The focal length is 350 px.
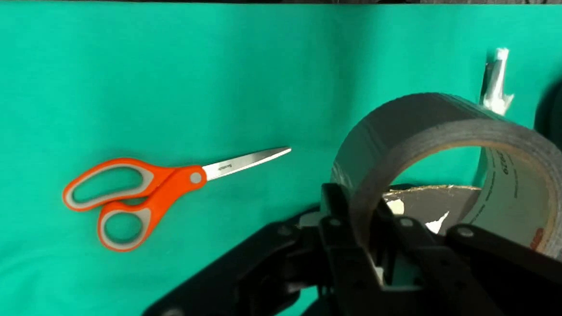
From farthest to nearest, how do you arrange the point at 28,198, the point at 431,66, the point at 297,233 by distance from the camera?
the point at 431,66, the point at 28,198, the point at 297,233

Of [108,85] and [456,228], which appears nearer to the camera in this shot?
[456,228]

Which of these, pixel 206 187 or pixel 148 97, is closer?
pixel 148 97

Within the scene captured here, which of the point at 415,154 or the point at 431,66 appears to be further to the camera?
the point at 431,66

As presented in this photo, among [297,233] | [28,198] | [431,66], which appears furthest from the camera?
[431,66]

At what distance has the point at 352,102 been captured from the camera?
38.1 cm

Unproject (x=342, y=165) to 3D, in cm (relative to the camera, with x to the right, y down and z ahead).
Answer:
(2.8, 0.3, 16.1)

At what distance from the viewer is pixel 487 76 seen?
437 mm

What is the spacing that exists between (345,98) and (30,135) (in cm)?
29.1

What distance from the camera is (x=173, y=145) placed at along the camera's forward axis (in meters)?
0.33

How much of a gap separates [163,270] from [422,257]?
0.30 m

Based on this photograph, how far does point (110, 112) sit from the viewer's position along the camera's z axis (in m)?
0.31

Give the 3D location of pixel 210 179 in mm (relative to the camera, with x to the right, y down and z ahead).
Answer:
(-67, 20, 337)

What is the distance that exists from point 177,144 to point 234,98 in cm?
6.8

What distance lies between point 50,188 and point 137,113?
95mm

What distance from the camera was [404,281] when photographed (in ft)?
0.36

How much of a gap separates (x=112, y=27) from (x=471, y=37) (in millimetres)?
394

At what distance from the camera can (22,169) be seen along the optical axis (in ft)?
0.97

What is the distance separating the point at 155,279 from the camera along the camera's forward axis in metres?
0.34

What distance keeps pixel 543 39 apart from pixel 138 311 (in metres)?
0.58

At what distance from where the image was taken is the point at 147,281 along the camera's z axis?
34.0 cm

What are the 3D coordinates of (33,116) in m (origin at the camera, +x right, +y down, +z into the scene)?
(-0.201, -0.034, 0.292)

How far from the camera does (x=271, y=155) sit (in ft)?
1.16
